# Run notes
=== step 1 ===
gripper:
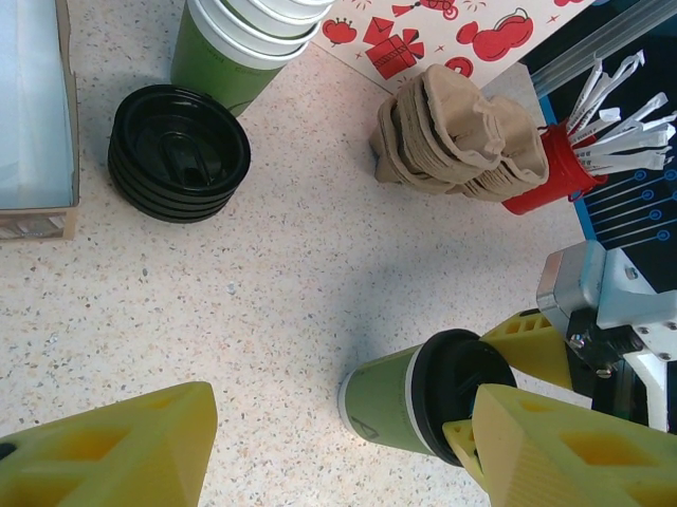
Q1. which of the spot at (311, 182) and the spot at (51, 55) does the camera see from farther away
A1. the spot at (311, 182)

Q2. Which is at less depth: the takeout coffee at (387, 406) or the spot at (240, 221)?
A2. the takeout coffee at (387, 406)

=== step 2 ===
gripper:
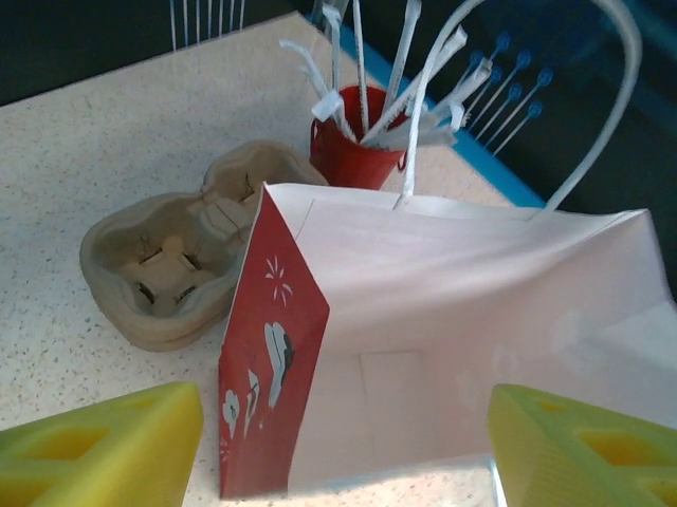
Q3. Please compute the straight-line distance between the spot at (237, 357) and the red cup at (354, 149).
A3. about 22.6 centimetres

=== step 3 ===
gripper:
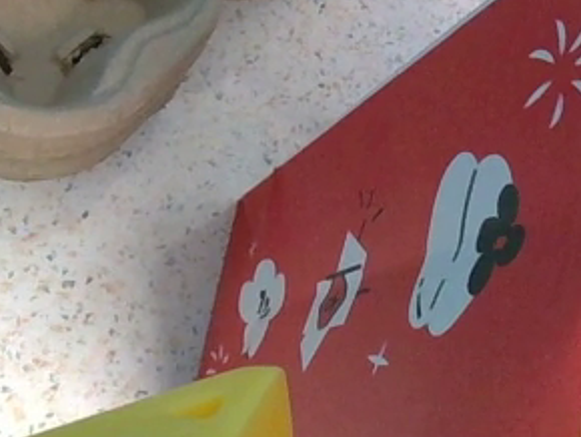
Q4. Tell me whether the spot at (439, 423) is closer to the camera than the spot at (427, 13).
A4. yes

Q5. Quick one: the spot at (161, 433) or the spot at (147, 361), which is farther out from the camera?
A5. the spot at (147, 361)

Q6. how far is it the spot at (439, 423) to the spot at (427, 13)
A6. about 31.5 centimetres

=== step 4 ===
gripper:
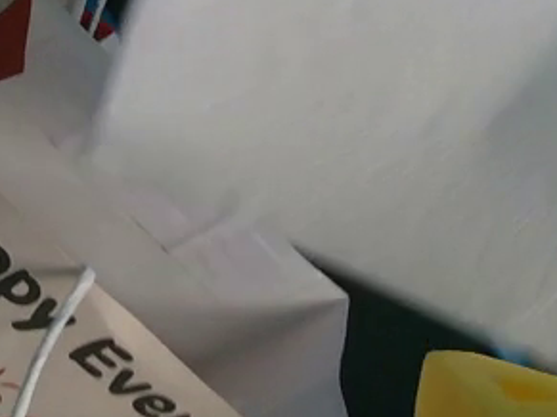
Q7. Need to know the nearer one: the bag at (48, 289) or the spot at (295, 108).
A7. the spot at (295, 108)

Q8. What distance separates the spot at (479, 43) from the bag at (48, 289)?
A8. about 14.8 centimetres

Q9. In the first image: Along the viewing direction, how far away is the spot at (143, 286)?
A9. about 28.7 centimetres

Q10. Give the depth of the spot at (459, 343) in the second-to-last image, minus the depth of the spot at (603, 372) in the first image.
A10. -3.8 centimetres

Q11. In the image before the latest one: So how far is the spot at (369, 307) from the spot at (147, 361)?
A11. about 18.0 centimetres

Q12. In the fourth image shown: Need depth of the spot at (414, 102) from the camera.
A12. about 12.5 centimetres

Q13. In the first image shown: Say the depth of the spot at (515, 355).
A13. about 28.0 centimetres

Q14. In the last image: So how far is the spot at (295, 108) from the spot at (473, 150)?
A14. about 3.2 centimetres

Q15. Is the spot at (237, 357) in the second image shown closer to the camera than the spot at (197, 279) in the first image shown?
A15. yes

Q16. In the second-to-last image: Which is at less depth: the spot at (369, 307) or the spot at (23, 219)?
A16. the spot at (369, 307)

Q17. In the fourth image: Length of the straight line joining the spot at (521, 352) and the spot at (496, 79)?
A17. about 4.9 centimetres

